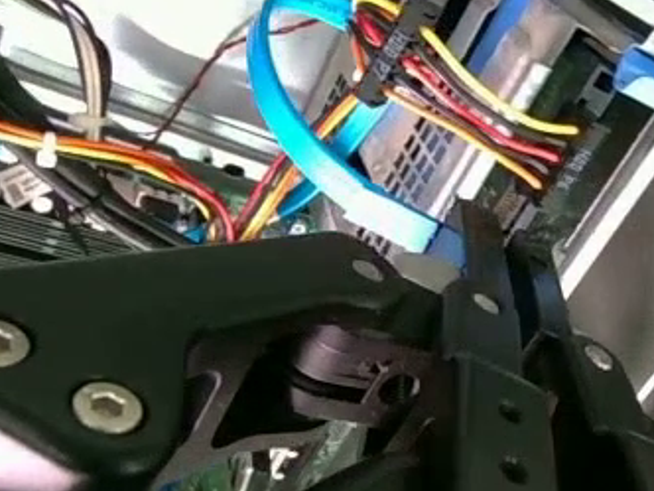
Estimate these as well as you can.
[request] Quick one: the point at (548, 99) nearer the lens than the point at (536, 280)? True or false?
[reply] False.
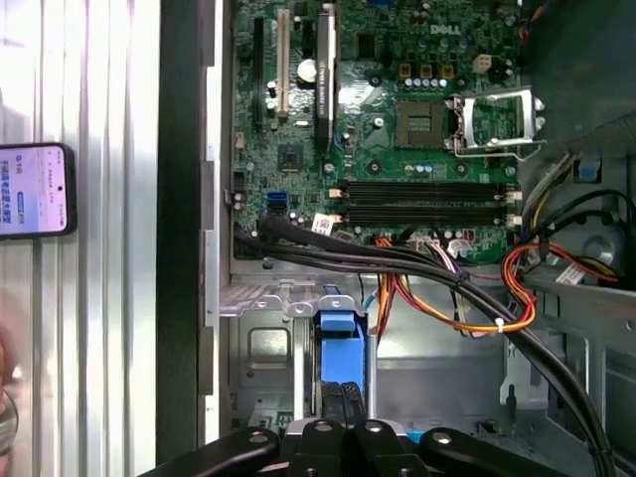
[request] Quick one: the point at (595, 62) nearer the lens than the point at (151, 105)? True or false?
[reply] True.
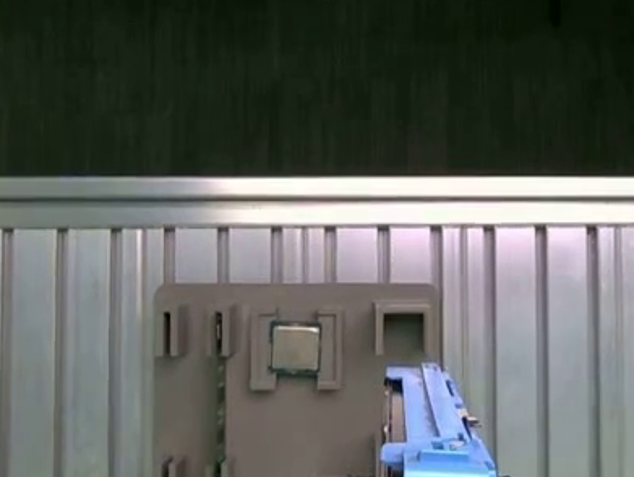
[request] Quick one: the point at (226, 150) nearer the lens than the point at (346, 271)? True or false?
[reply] False.
